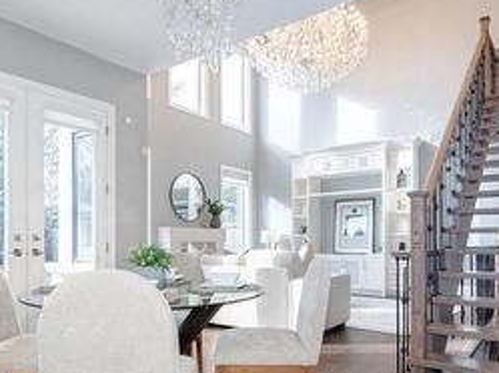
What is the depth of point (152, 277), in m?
2.51
